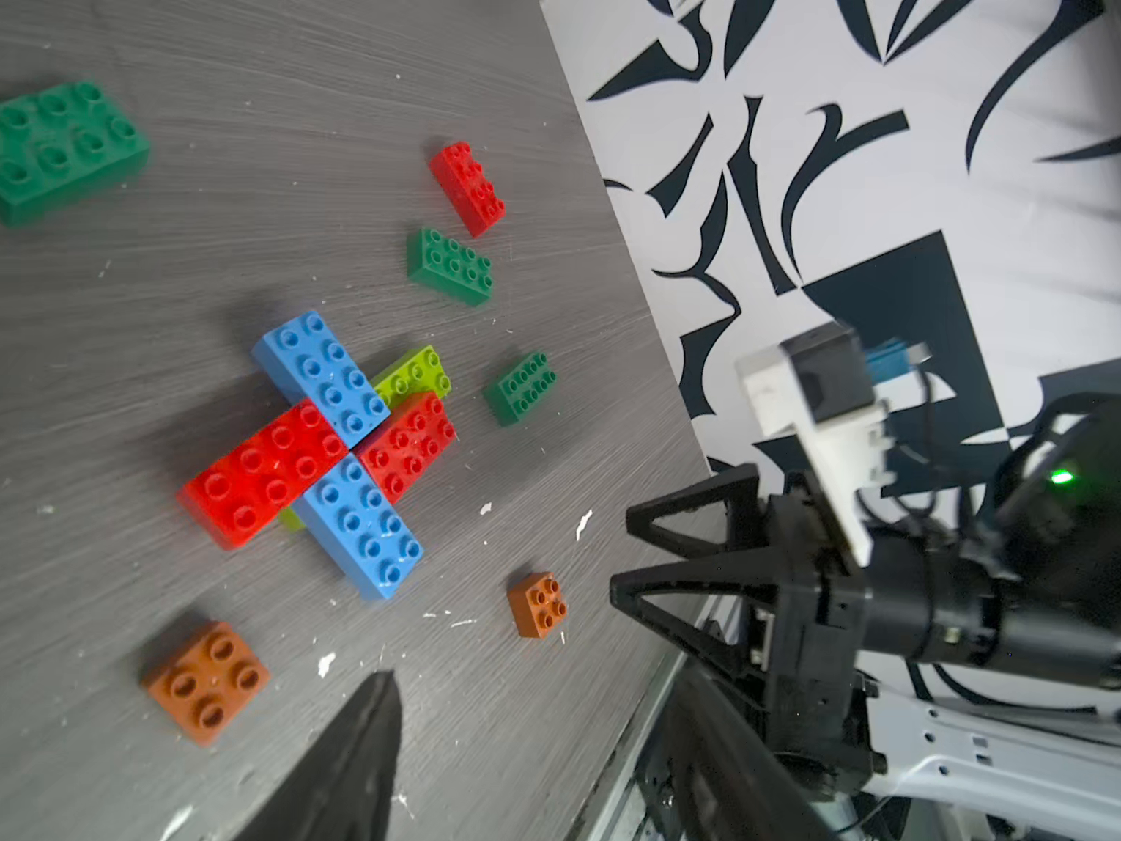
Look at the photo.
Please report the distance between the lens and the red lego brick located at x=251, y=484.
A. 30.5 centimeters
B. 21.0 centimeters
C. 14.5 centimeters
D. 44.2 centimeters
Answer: B
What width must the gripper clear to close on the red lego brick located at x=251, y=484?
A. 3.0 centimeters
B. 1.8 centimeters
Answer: A
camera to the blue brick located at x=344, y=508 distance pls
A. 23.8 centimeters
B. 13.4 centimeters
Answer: A
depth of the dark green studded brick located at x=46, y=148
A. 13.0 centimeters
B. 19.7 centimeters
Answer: B
